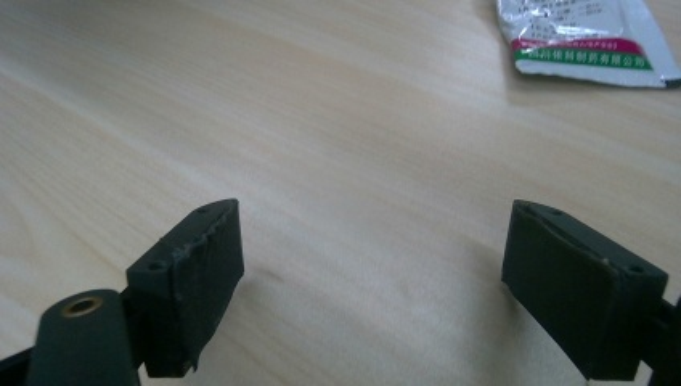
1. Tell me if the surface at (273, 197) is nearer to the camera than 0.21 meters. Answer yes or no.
Yes.
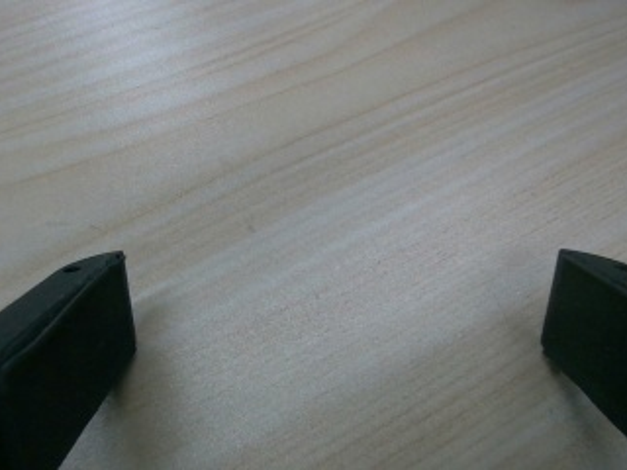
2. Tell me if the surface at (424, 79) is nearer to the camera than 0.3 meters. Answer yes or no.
Yes.
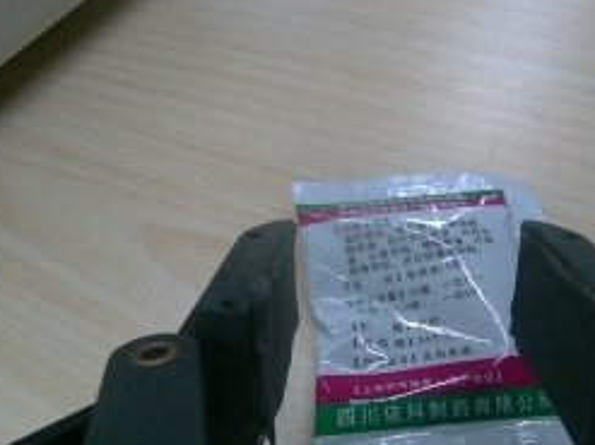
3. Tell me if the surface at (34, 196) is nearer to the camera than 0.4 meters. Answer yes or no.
Yes.
